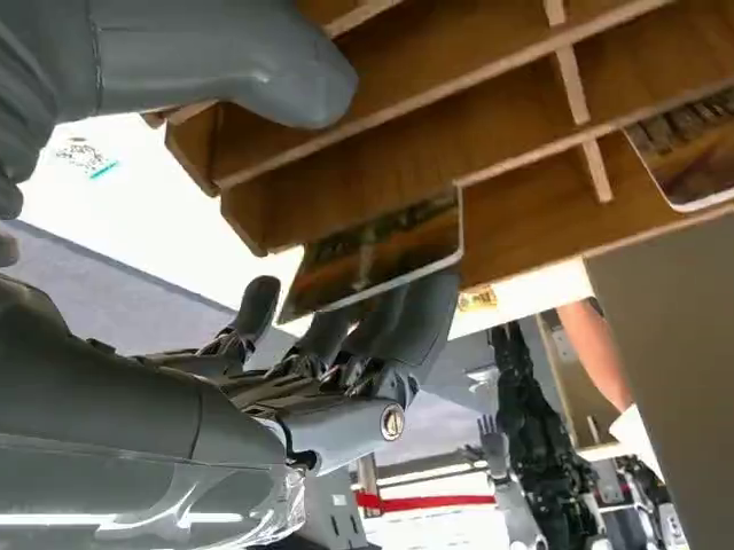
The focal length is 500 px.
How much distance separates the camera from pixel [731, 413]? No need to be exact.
220 millimetres
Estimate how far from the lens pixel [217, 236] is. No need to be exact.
360 millimetres
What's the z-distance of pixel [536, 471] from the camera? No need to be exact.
1844 millimetres
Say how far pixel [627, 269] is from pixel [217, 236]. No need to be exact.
270 millimetres
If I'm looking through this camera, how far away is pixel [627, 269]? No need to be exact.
288 millimetres
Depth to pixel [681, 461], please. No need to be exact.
219 millimetres
